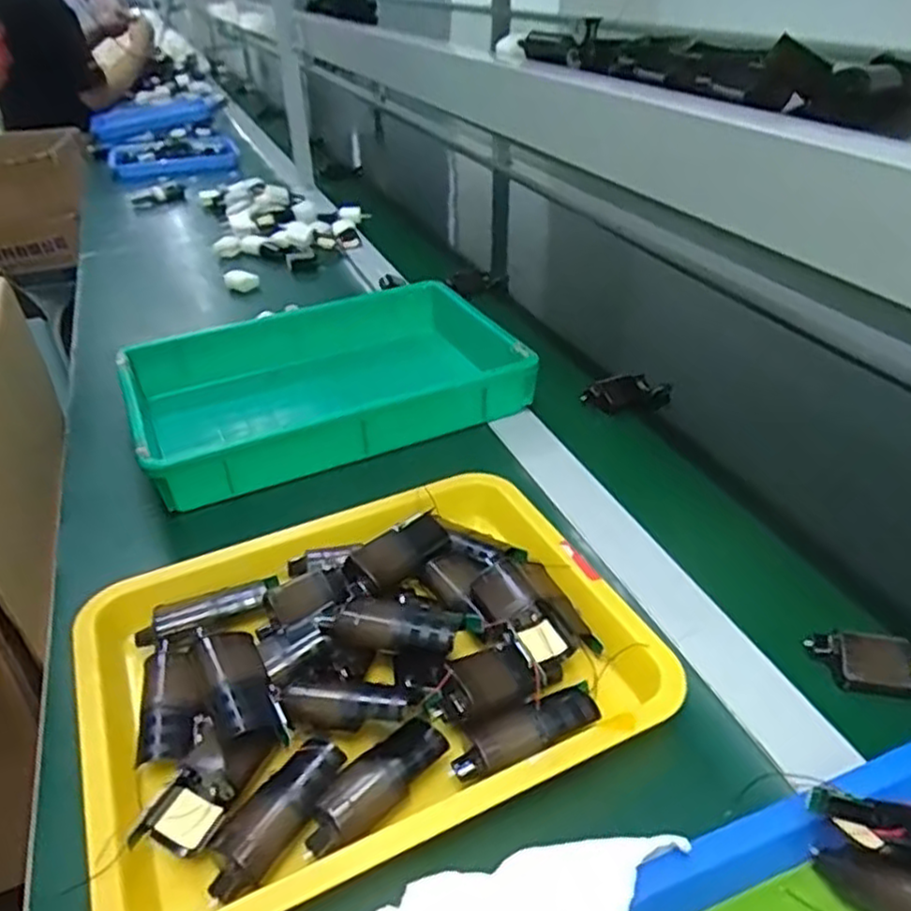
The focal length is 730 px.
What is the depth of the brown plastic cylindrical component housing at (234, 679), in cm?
42.9
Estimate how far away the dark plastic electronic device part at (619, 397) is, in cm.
78.8
